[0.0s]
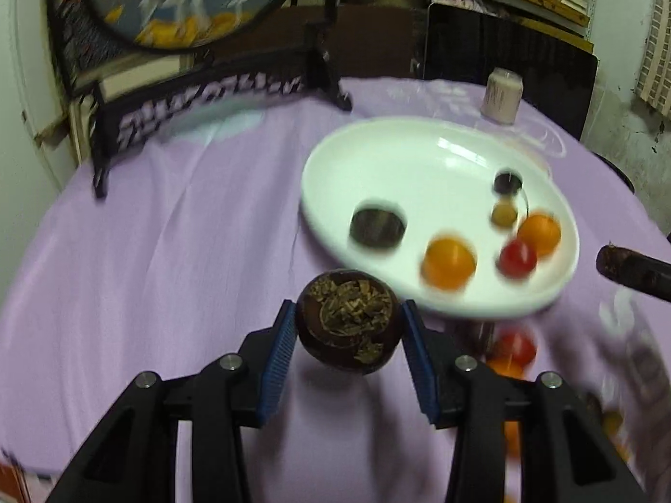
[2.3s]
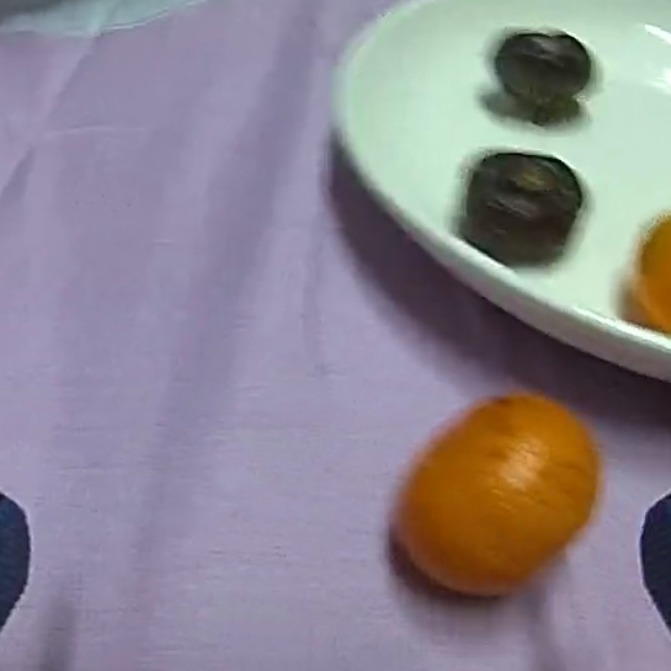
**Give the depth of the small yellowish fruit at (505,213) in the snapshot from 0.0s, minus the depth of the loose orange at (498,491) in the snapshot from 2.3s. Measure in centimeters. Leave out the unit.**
9.6

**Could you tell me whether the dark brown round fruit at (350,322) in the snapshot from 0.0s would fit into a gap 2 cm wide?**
Nope

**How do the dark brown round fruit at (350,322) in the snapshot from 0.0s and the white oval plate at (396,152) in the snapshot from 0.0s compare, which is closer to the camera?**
dark brown round fruit

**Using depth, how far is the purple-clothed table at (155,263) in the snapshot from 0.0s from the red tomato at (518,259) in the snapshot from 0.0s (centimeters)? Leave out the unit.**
28.1

